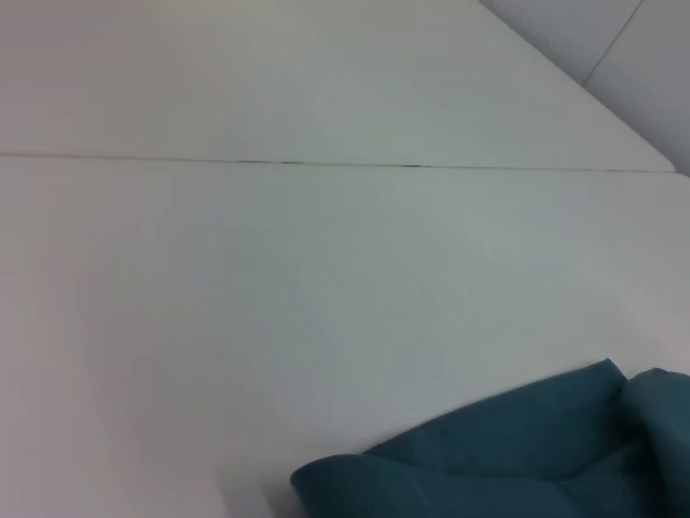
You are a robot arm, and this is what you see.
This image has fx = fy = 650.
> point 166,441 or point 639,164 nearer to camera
Point 166,441.
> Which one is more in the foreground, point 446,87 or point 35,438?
Point 35,438.
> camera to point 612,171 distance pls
67 cm.
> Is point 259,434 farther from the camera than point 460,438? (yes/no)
No.
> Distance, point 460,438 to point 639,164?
54 cm.
